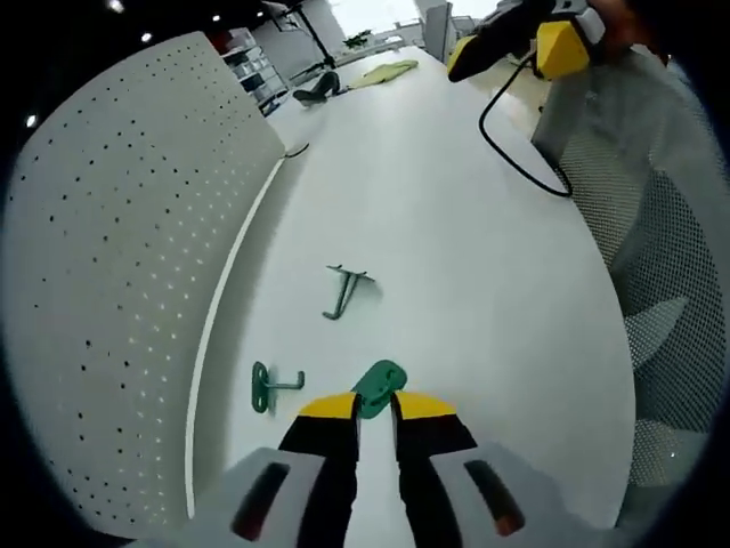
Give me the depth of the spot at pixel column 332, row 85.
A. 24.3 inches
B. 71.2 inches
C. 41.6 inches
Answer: A
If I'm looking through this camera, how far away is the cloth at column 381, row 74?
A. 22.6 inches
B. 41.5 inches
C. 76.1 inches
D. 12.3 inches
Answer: A
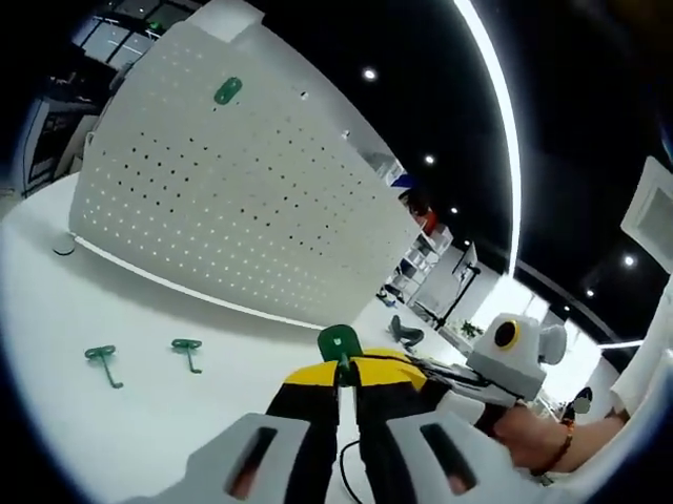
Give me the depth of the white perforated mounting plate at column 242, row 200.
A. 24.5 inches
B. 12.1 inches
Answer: B
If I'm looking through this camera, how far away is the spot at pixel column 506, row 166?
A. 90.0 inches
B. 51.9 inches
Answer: A
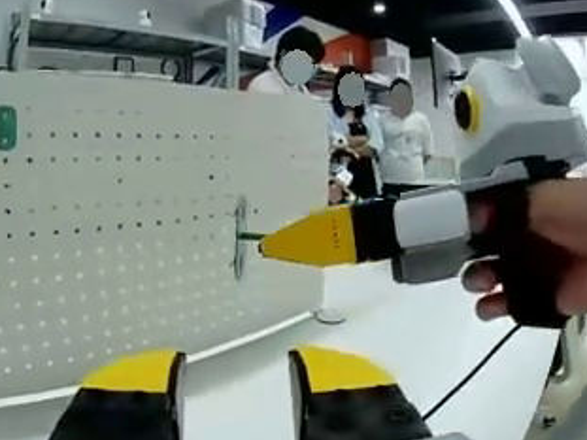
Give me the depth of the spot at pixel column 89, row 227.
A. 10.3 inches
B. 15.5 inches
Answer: B
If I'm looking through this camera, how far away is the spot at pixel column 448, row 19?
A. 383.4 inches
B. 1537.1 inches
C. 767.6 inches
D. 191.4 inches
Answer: D
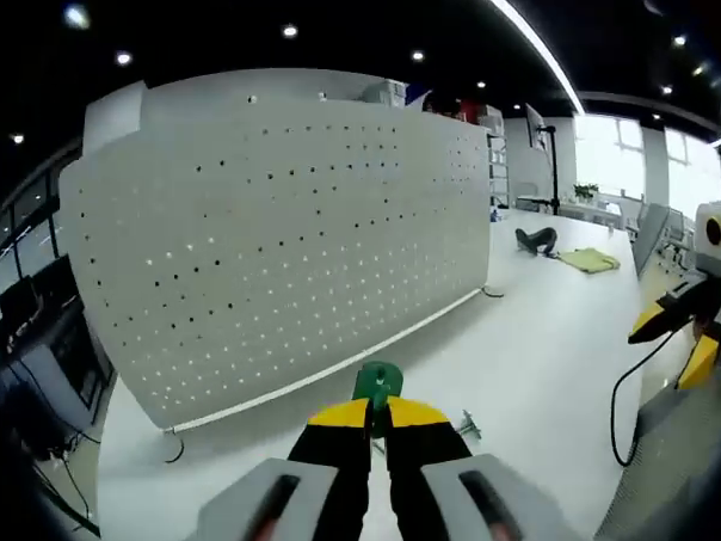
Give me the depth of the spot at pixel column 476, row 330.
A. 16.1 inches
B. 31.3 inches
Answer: A
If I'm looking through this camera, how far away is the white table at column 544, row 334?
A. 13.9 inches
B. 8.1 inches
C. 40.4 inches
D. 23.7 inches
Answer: A
